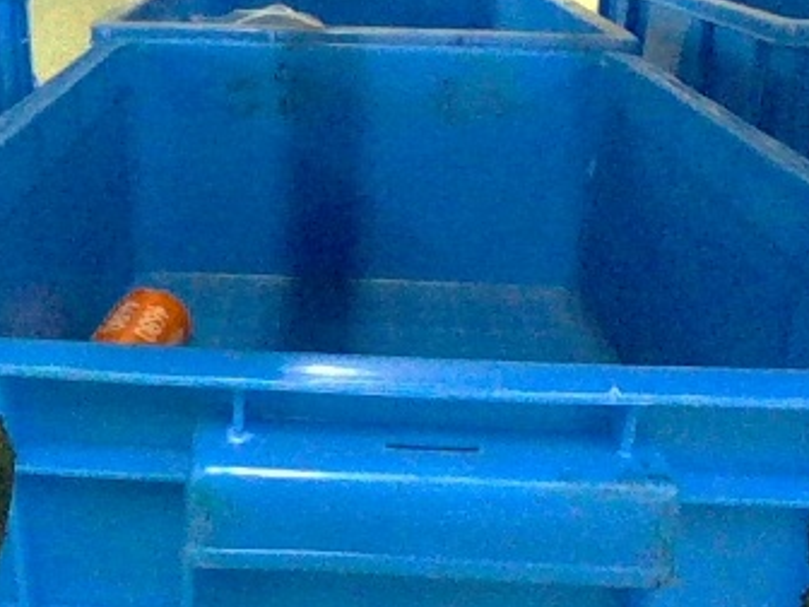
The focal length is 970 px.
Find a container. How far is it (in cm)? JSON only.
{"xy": [437, 507], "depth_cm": 20.1}
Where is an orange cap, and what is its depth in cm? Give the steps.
Location: (138, 316)
Opposite edges: (110, 314), (189, 317)
Size in the image = sqrt((189 - 110)^2 + (317 - 314)^2) = 79 px
True size ≈ 4.3 cm
Depth = focal length * true size / size in the image = 970 * 4.3 / 79 = 52.8 cm
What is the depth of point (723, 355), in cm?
39.0
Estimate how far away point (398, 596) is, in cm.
22.3
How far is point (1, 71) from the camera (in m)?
0.940
